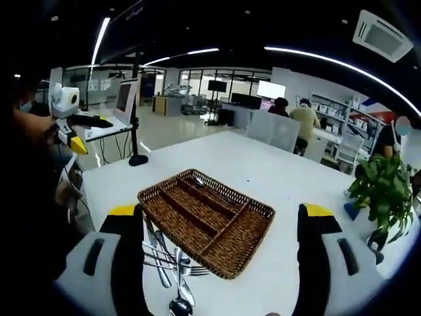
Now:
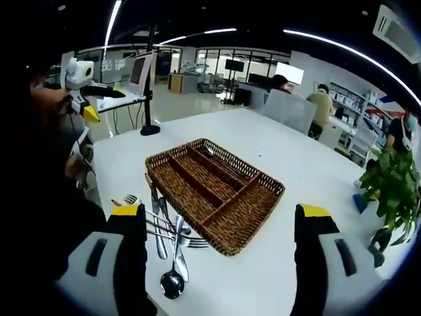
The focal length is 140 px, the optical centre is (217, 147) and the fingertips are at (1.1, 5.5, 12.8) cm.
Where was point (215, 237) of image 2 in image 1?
[214, 265]
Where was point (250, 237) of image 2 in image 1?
[247, 261]
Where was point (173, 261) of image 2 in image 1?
[178, 289]
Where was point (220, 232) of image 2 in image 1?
[217, 259]
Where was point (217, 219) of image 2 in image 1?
[213, 247]
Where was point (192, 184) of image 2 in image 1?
[185, 215]
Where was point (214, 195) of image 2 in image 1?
[208, 225]
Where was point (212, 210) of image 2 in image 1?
[208, 240]
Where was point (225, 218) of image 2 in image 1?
[221, 246]
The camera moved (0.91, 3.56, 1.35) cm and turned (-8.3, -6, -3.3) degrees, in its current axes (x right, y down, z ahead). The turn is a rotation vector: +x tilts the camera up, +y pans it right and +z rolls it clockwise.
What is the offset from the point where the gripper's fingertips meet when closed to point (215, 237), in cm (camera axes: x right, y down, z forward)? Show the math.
Same point in image 1: (214, 265)
Lens distortion: too large to triangulate
Estimated depth ≈ 22.2 cm
Right of the camera ≈ -0.4 cm
Down from the camera ≈ 17.1 cm
From the fingertips = (right, down, depth) − fingertips = (-0.4, 17.1, 22.2) − (1.1, 5.5, 12.8) = (-1.5, 11.6, 9.4) cm
Between the fingers? no
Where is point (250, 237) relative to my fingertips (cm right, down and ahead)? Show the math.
Same point in image 1: (247, 261)
Lens distortion: too large to triangulate
Estimated depth ≈ 22.5 cm
Right of the camera ≈ 6.4 cm
Down from the camera ≈ 17.6 cm
From the fingertips = (right, down, depth) − fingertips = (6.4, 17.6, 22.5) − (1.1, 5.5, 12.8) = (5.3, 12.1, 9.7) cm
Between the fingers? no
